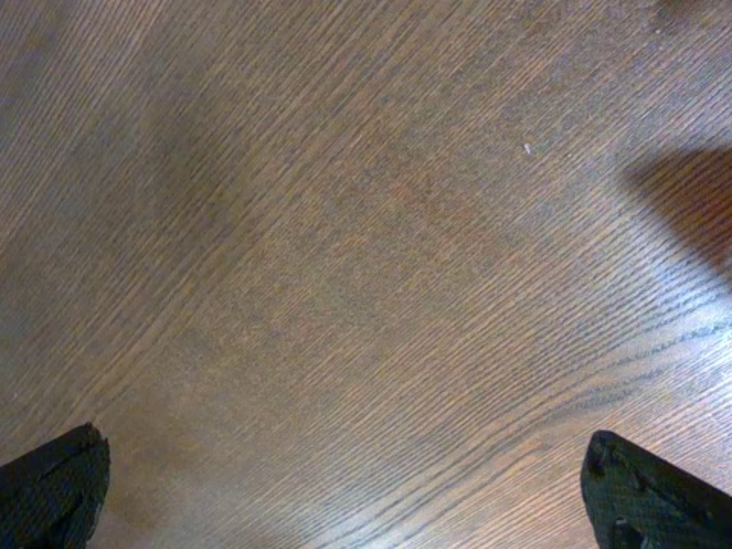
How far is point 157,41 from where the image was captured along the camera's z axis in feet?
0.740

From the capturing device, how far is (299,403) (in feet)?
0.854

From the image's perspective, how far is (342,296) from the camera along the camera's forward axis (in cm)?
24.1

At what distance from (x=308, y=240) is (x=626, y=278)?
0.466 feet

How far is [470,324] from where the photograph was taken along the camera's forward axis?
234mm

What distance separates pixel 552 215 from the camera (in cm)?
21.6

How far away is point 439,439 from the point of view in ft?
0.826

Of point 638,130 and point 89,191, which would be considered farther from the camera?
point 89,191

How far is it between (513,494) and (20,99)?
0.323 m

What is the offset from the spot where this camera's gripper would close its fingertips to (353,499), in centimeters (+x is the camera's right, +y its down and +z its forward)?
(-0.3, 8.8, 17.5)

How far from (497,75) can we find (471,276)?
0.086m

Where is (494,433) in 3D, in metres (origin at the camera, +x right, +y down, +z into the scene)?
(0.063, 0.078, 0.246)

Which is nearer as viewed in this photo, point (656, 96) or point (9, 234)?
point (656, 96)

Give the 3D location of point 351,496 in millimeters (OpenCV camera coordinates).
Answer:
(-8, 121, 269)

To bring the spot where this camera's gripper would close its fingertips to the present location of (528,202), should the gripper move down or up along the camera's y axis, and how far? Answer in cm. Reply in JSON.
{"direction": "up", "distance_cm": 6.6}

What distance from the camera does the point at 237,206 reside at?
0.239 m

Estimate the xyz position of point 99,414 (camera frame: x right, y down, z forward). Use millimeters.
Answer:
(-158, 83, 286)

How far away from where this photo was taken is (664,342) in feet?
0.727

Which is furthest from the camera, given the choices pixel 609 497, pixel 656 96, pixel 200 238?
pixel 200 238

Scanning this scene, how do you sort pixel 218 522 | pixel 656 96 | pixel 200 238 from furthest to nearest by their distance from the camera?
pixel 218 522 → pixel 200 238 → pixel 656 96

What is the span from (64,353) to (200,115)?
0.535ft

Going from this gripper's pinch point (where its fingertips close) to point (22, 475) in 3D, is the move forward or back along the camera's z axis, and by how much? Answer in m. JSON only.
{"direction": "back", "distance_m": 0.025}

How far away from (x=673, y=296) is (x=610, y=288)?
2.5 cm

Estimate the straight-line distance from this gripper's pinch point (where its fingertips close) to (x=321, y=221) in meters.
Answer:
0.152

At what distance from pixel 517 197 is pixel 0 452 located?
35.0 centimetres

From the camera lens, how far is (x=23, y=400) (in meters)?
0.294

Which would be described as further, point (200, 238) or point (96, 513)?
point (200, 238)
